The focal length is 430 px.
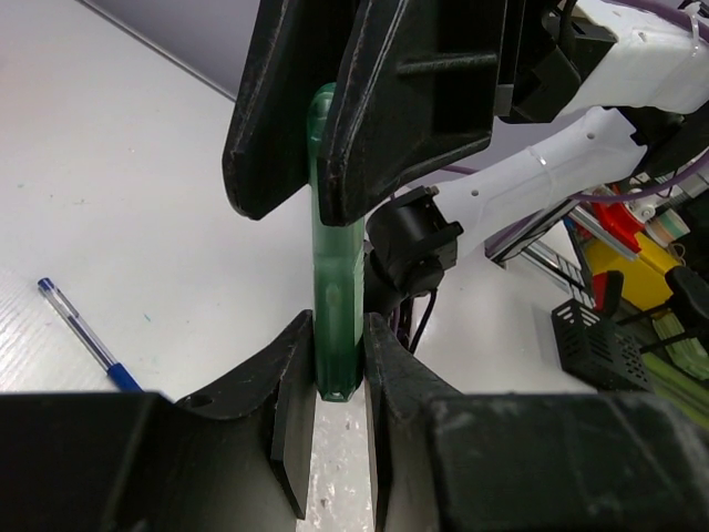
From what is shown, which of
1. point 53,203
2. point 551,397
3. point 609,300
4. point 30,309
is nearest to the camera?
point 551,397

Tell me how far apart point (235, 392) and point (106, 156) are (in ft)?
1.397

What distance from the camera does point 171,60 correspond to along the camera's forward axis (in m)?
0.585

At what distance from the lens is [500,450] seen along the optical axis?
3.1 cm

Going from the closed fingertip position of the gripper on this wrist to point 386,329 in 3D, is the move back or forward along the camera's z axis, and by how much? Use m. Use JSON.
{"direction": "back", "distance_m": 0.028}

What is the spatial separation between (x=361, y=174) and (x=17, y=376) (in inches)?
11.98

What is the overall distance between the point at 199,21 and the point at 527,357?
2.206ft

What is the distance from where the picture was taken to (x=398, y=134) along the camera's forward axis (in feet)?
0.312

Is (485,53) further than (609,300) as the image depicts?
No

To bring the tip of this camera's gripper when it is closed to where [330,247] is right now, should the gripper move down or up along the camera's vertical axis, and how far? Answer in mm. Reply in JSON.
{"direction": "up", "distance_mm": 22}

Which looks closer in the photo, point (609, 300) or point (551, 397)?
point (551, 397)

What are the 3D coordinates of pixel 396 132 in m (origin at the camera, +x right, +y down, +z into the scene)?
(0.008, -0.030, 0.093)

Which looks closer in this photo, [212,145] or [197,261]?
[197,261]

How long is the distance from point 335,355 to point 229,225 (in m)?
0.372

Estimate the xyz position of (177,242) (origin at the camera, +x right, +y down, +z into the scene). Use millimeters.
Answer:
(-169, -28, 406)

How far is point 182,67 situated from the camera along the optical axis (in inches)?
23.12

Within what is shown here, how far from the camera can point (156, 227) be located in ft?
1.318

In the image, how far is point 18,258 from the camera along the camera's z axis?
31.5 centimetres

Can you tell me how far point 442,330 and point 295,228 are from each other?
0.228 meters

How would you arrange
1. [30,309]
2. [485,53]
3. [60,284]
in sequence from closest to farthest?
[485,53], [30,309], [60,284]

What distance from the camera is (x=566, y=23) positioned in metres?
0.224

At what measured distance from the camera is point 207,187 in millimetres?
471

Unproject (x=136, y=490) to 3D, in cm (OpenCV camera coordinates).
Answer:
(-1.9, 1.9, 3.7)

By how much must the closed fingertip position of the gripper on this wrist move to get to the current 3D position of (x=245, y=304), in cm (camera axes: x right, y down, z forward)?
(-10.0, 1.4, 25.9)

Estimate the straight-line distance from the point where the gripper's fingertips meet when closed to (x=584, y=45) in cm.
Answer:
20.8

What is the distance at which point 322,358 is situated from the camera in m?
0.115

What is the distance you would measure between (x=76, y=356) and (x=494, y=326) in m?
0.526
